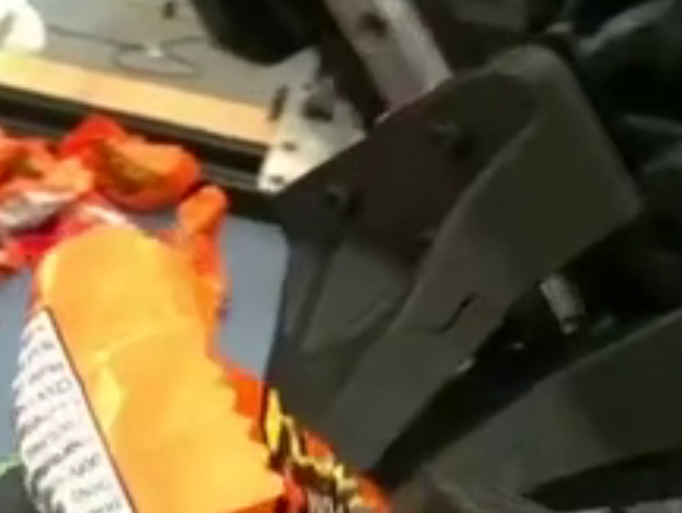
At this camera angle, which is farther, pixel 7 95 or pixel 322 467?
pixel 7 95

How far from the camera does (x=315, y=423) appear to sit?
0.13 metres

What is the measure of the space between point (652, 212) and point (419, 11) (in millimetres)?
50

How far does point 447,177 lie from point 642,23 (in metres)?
0.04

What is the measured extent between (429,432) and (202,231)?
384mm

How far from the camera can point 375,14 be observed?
17.9cm

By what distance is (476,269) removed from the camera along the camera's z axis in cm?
15.2

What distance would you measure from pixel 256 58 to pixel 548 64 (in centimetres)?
6.1

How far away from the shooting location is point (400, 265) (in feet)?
0.58

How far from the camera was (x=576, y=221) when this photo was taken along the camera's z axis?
15.8 cm

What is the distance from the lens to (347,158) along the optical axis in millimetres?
176

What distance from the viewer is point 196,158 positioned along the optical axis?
0.63 m

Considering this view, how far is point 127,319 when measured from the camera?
0.09 m

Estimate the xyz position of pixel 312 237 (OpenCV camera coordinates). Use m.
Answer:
(-0.006, -0.003, 0.185)

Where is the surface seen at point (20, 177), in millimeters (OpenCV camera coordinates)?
(-171, -43, 530)

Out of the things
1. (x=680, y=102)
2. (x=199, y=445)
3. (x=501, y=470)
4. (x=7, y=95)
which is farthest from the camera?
(x=7, y=95)

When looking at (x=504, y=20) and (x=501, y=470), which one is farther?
(x=504, y=20)

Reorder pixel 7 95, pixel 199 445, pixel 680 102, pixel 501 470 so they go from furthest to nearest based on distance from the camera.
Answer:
pixel 7 95
pixel 680 102
pixel 501 470
pixel 199 445

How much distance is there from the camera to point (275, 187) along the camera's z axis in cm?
59.4

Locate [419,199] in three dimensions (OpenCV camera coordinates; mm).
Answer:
(12, -9, 172)

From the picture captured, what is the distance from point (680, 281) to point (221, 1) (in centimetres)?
9.3

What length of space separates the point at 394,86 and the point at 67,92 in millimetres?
512

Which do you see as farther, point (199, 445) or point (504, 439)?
point (504, 439)
